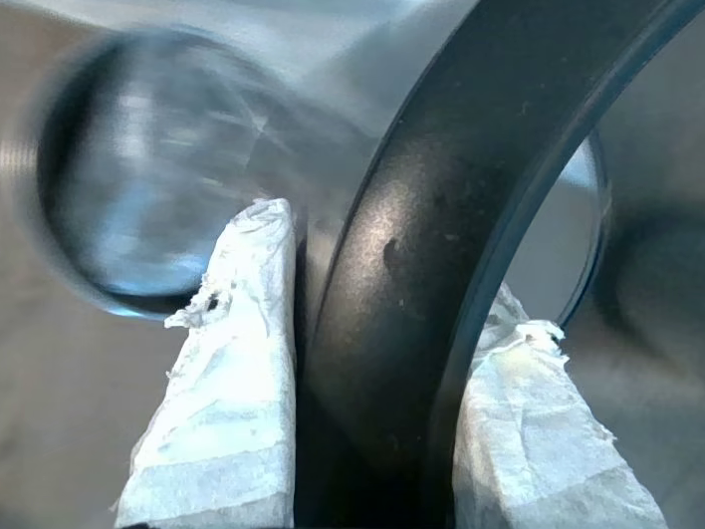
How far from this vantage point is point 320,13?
0.798m

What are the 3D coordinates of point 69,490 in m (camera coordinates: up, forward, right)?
(-0.258, 0.708, -0.324)

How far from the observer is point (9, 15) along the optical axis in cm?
67.9

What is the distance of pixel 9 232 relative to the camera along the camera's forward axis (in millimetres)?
682

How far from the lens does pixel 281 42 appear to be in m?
0.779

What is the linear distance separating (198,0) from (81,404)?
0.492m

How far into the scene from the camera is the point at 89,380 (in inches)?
28.06

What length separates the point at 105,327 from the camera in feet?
2.345

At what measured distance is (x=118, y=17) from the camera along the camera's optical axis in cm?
71.5

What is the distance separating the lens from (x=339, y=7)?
2.645 ft

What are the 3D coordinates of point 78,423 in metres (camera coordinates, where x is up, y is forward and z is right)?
(-0.182, 0.710, -0.314)

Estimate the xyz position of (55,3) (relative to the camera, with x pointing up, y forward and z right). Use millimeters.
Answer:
(294, 694, -335)

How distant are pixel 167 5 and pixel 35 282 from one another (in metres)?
0.355

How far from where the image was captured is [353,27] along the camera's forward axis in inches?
31.90
